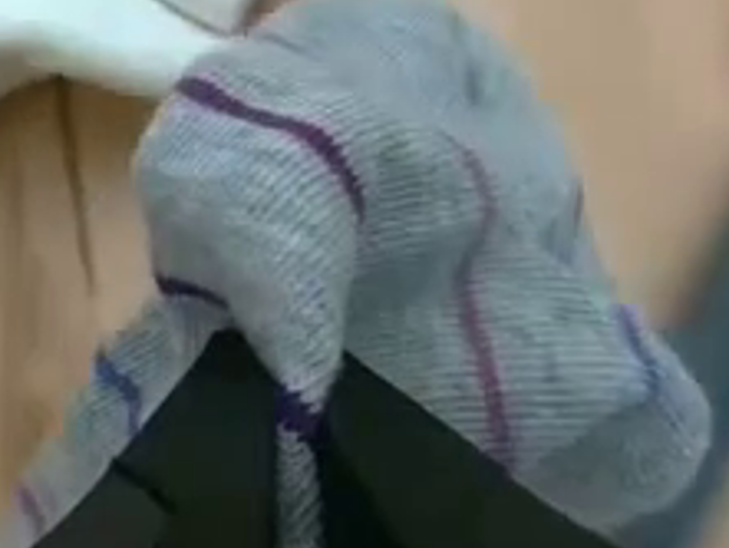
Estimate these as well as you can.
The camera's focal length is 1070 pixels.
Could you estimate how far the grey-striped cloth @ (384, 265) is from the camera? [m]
0.115 m.
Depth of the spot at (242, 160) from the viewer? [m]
0.102 m.
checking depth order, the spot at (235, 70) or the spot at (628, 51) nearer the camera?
The spot at (235, 70).
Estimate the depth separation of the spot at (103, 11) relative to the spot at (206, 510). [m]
0.133 m.
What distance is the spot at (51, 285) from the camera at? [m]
0.231 m.
